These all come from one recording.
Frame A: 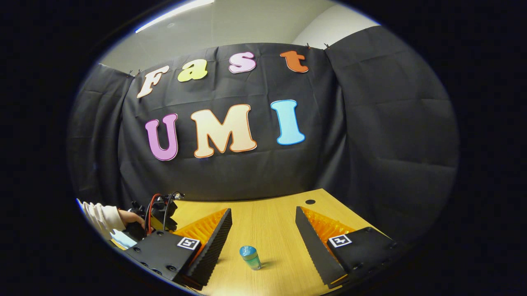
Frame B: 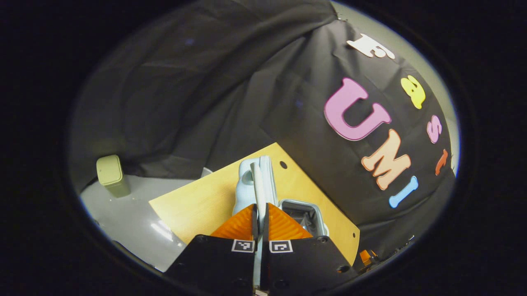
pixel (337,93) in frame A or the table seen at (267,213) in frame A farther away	pixel (337,93) in frame A
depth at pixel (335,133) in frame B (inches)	25.0
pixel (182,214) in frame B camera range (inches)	9.2
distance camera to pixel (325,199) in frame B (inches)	28.6
